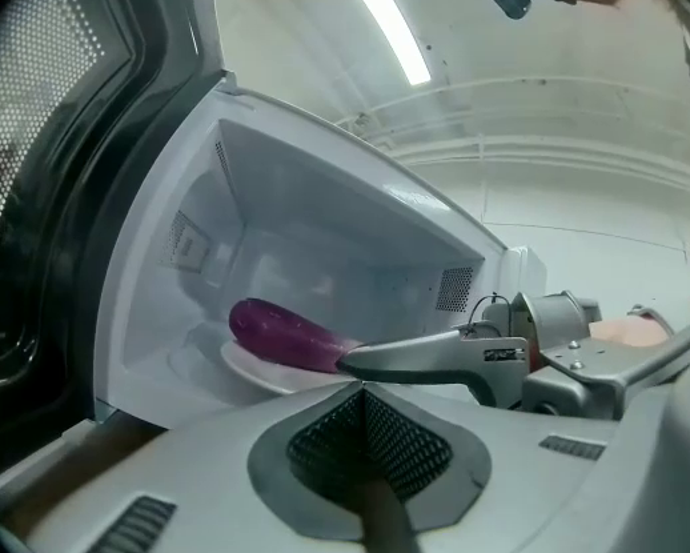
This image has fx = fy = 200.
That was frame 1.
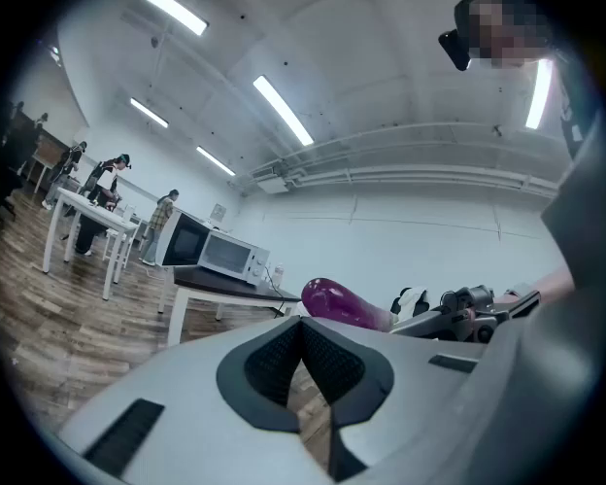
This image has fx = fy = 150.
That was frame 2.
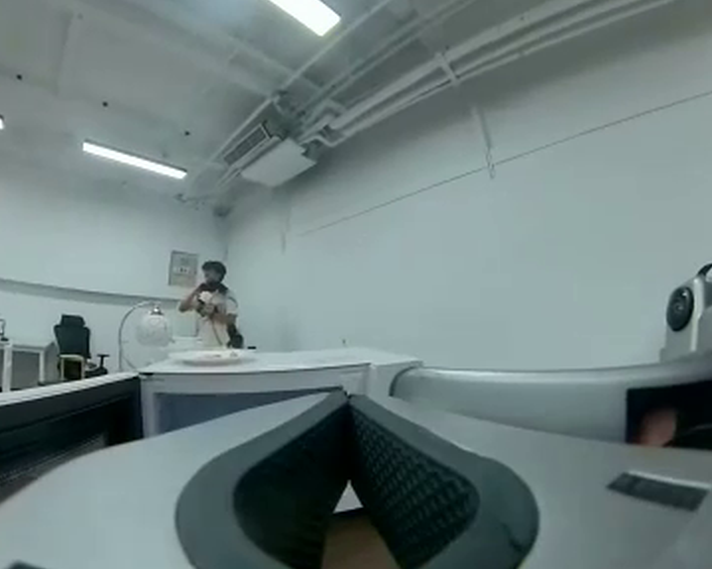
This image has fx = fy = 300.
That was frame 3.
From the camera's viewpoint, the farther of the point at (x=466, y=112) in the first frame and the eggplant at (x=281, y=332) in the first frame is the point at (x=466, y=112) in the first frame.
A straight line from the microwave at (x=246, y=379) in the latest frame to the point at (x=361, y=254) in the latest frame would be 249.3cm long.
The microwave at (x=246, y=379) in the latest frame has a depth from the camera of 41.6cm.
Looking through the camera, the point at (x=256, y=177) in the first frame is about 18.2cm away.
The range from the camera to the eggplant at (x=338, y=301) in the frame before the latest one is 12.9cm.
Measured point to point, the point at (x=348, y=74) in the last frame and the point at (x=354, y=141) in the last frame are 77.3cm apart.
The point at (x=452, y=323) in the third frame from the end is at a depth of 21.2cm.
